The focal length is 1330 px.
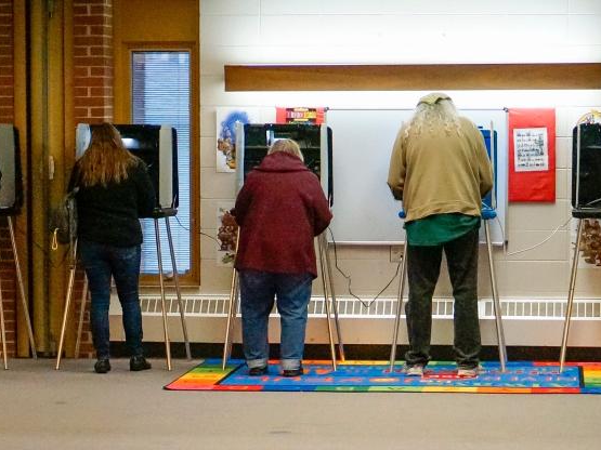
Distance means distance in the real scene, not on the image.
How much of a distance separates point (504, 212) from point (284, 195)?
5.27ft

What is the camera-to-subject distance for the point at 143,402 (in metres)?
6.49

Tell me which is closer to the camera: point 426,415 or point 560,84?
point 426,415

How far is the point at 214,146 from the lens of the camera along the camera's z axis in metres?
8.38

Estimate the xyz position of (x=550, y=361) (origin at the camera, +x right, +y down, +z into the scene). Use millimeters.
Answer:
(1516, 832, 7973)

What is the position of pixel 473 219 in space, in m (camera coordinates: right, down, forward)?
(0.93, -0.03, 7.06)

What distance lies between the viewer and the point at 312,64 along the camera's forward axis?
8302mm

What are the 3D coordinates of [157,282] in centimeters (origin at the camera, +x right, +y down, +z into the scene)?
(-91, 37, 855)

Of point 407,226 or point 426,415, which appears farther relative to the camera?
point 407,226

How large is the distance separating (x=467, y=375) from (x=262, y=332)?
1.16m

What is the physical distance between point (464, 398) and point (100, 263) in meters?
2.34

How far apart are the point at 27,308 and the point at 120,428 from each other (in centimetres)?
277

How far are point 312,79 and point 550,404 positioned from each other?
282 centimetres

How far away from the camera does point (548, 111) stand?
8.06 meters

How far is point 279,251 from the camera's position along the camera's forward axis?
283 inches

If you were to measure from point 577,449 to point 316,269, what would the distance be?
2624mm

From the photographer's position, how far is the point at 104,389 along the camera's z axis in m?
6.96

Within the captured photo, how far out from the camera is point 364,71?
8.16 metres

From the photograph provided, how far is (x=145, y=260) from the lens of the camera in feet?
28.4

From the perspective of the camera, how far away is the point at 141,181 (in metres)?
7.60
